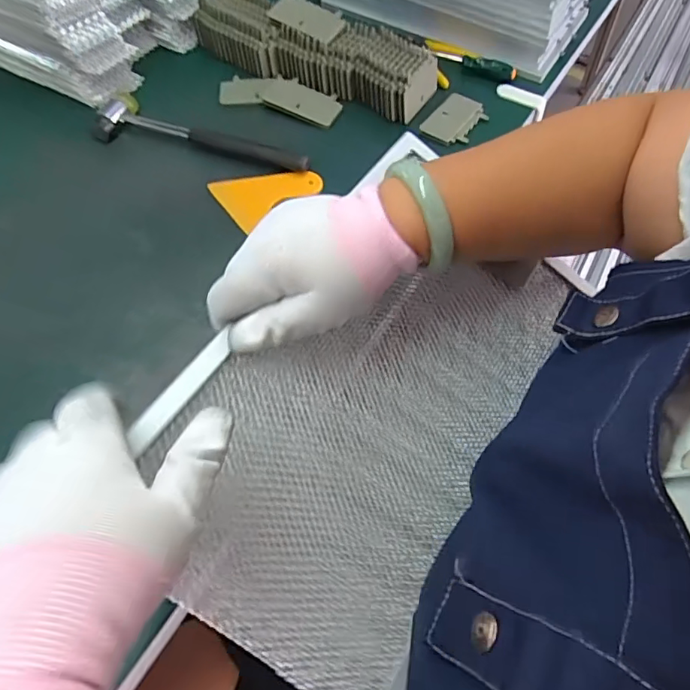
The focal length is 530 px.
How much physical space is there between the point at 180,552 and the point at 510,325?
26.5cm

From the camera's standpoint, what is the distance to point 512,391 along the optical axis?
0.372 metres

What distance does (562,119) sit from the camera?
31.4cm

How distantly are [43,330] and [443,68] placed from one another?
523 mm

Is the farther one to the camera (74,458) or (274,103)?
(274,103)

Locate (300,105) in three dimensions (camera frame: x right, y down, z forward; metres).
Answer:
(-0.047, -0.274, 0.604)

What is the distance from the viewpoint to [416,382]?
36.5 centimetres

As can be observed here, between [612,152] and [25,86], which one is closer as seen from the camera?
[612,152]

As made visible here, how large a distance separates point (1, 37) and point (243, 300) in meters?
0.539

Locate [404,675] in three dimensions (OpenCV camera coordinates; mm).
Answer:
(35, 179, 298)

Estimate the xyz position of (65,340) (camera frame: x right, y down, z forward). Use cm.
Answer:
(-23.0, -0.7, 49.3)

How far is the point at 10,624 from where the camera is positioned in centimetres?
18.3

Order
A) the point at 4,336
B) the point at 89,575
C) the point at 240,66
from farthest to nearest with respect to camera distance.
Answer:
the point at 240,66 > the point at 4,336 > the point at 89,575

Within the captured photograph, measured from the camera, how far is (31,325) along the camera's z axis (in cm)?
50.9

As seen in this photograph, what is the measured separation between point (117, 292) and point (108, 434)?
0.283 m

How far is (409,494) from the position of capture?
34.2cm

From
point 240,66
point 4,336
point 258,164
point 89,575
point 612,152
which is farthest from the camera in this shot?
point 240,66

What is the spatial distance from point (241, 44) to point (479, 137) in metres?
0.300

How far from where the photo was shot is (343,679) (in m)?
0.300

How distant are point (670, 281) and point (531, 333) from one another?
158 mm

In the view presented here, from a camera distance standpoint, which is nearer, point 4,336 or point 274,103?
point 4,336

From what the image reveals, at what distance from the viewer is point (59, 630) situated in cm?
18.7

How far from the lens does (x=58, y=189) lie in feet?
1.883
